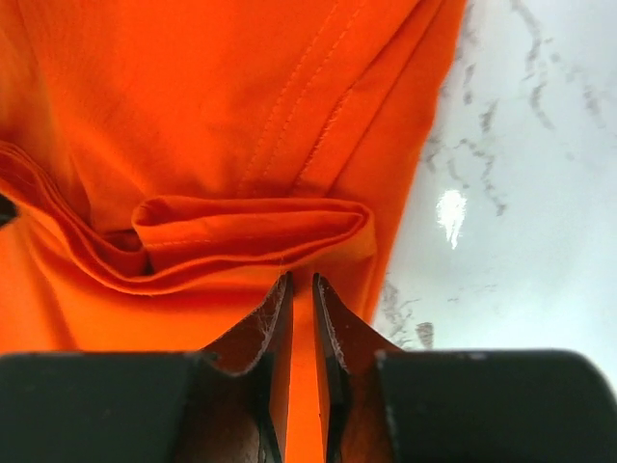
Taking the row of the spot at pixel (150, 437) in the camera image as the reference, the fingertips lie above it.
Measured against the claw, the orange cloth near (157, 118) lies left.
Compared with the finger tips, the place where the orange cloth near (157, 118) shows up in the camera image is higher.
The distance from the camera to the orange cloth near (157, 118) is 15.2 centimeters.
